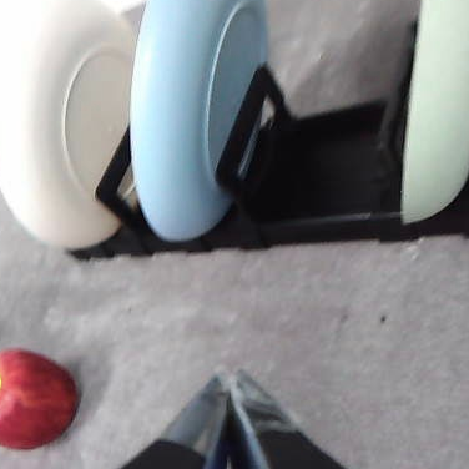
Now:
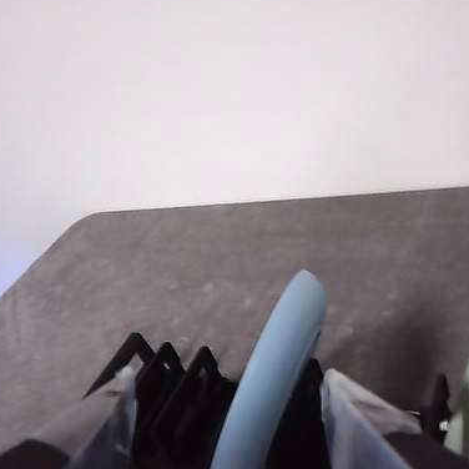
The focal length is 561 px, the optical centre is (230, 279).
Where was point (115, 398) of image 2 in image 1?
on the gripper
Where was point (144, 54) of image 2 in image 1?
out of view
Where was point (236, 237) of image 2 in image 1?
hidden
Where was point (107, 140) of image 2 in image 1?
out of view
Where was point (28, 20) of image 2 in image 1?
out of view
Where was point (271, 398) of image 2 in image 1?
[184, 59]
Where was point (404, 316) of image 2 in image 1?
[379, 18]
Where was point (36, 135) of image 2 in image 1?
out of view
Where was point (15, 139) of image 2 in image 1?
out of view
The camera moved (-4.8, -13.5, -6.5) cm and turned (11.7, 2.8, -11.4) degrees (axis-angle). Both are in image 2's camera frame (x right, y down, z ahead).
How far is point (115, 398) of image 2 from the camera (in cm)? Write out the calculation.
Match in image 1: it moves with the camera, so can't triangulate
Depth ~ 11.5 cm
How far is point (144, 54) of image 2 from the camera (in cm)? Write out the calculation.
Match in image 1: out of view, so can't triangulate
Depth ~ 81.7 cm
